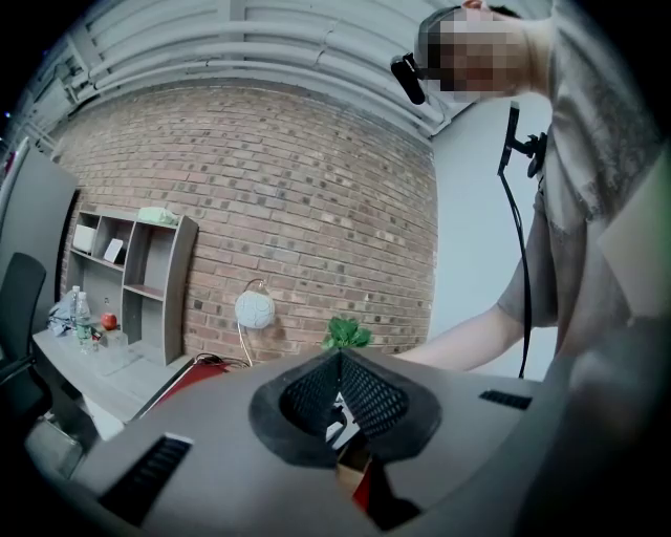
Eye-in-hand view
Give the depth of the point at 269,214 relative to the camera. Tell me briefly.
The point at 269,214 sits 27.4in from the camera.
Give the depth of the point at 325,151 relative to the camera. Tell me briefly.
The point at 325,151 sits 31.5in from the camera.
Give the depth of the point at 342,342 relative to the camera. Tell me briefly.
The point at 342,342 sits 24.9in from the camera.
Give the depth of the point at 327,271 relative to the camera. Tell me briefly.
The point at 327,271 sits 30.2in from the camera.
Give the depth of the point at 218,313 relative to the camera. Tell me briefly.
The point at 218,313 sits 23.6in from the camera.
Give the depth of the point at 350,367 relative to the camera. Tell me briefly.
The point at 350,367 sits 3.7in from the camera.
